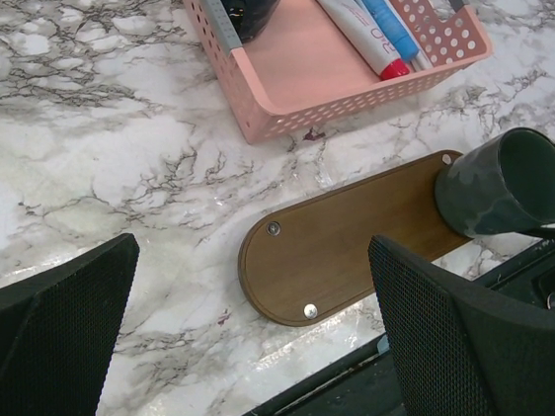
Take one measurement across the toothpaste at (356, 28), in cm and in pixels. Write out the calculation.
Physical span ≈ 3.4 cm
Endpoints: (347, 36), (370, 17)
Span in pixels = sqrt((370 - 347)^2 + (36 - 17)^2) = 30 px
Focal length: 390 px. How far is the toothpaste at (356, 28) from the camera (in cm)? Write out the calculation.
Distance = focal length * physical span / span in pixels = 390 * 3.4 / 30 = 44.2 cm
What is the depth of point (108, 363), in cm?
12.5
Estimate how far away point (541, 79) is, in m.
0.575
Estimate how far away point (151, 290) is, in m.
0.315
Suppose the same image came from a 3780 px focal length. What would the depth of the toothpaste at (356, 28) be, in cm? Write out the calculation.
Distance = focal length * physical span / span in pixels = 3780 * 3.4 / 30 = 428.4 cm
